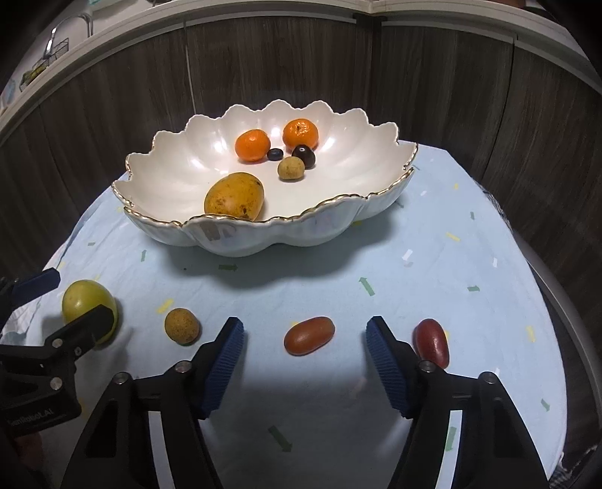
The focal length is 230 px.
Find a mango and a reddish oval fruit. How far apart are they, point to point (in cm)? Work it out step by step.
Mango: pixel (233, 196), depth ~ 16.4 cm
Reddish oval fruit: pixel (309, 335), depth ~ 12.1 cm
Difference across the image ~ 10.5 cm
Depth difference = 16.4 - 12.1 = 4.3 cm
Straight-line distance = sqrt(difference across the image**2 + depth difference**2) = sqrt(10.5**2 + 4.3**2) = 11.3 cm
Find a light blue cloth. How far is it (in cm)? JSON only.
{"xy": [376, 394], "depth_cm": 10.7}
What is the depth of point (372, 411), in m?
0.10
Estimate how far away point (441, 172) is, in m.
0.28
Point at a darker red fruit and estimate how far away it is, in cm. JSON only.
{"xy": [431, 342], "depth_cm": 11.2}
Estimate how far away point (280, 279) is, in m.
0.16
